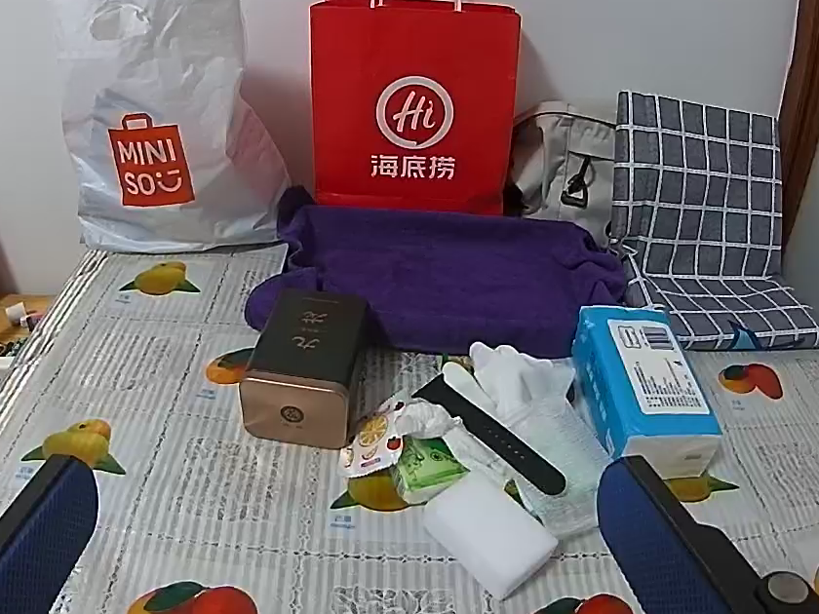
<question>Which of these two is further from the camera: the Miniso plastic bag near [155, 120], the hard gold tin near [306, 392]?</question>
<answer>The Miniso plastic bag.</answer>
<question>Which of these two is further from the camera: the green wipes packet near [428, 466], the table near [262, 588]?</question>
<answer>The green wipes packet.</answer>
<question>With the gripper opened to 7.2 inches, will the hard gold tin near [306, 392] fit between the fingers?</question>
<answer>Yes.</answer>
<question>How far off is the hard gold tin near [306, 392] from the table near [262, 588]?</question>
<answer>About 143 millimeters.</answer>
